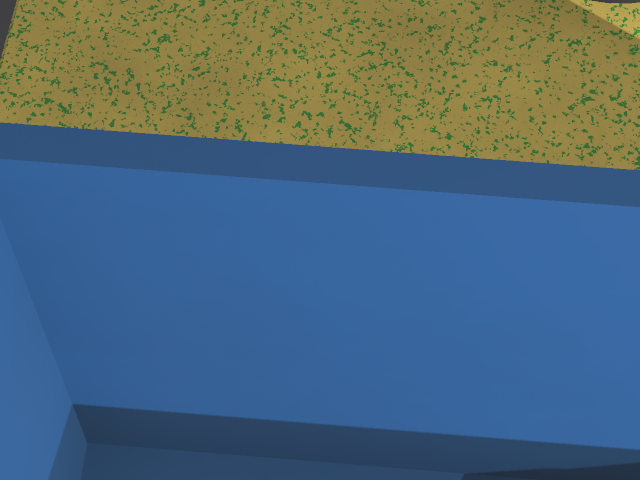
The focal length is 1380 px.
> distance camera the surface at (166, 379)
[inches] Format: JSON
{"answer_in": 19.6}
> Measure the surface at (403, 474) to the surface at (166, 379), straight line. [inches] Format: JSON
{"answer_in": 4.6}
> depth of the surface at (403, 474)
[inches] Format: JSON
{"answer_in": 21.9}
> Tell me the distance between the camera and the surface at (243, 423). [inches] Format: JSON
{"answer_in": 20.8}
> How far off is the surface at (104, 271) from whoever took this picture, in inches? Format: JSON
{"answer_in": 16.8}
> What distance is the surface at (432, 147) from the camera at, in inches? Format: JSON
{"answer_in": 25.1}
